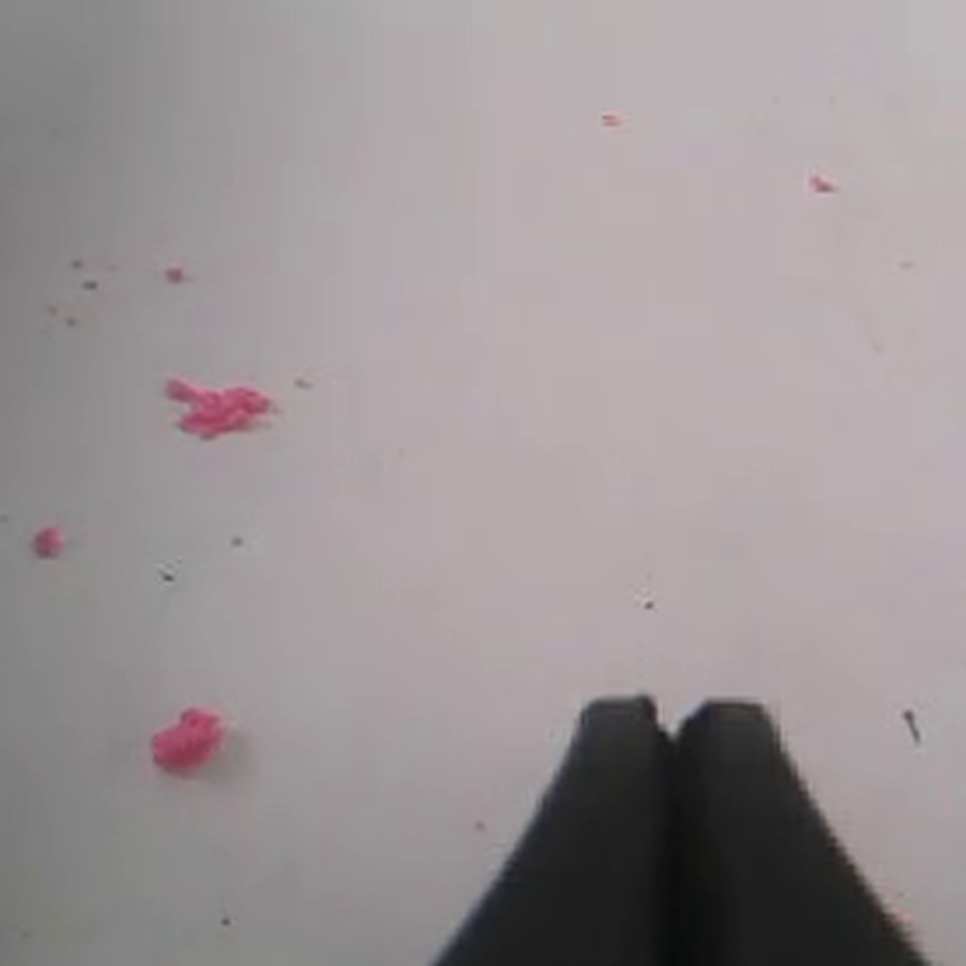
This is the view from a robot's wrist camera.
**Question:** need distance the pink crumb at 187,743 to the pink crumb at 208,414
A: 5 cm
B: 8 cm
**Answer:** B

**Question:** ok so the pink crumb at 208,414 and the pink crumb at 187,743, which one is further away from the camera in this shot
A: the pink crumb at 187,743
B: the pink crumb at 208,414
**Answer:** B

